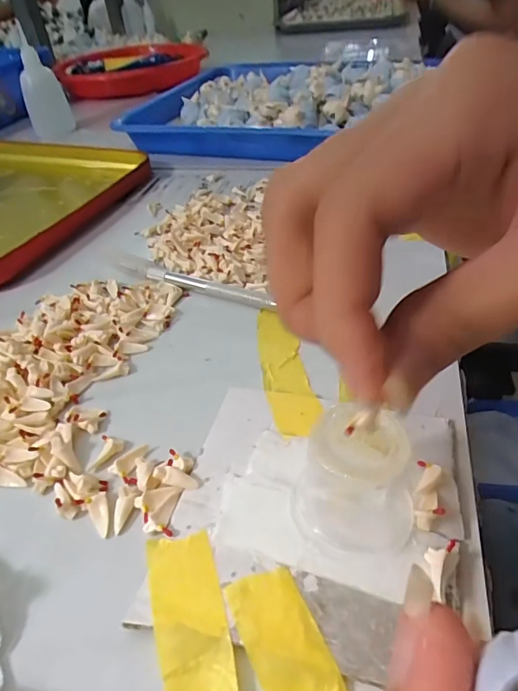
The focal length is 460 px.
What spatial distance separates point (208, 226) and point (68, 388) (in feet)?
0.49

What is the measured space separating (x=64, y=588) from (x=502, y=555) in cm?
25.7

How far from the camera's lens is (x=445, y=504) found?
14.8 cm

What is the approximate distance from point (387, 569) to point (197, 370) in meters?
0.12

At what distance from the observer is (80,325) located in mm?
228

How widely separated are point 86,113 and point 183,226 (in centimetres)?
40.3

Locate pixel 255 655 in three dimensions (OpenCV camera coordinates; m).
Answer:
(-0.001, 0.081, 0.120)

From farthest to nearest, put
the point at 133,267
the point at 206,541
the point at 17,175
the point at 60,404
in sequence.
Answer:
1. the point at 17,175
2. the point at 133,267
3. the point at 60,404
4. the point at 206,541

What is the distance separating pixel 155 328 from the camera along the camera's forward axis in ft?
0.77

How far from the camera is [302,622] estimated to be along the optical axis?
4.97 inches

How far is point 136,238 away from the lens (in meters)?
0.31

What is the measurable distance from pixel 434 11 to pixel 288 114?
0.95m

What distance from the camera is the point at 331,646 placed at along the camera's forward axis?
122mm

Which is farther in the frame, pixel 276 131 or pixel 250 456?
pixel 276 131

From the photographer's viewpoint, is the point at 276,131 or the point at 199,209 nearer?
the point at 199,209

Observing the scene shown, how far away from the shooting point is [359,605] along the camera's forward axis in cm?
12.9

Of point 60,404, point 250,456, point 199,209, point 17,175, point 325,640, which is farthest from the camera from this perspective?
point 17,175

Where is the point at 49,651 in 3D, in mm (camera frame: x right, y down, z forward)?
(-59, 86, 129)

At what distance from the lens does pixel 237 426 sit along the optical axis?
18.1 cm

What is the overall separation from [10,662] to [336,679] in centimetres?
8.9

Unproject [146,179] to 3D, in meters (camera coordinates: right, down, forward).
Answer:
(-0.094, -0.139, 0.385)

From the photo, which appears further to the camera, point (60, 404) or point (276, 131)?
point (276, 131)

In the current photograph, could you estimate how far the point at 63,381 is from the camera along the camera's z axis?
0.676 ft
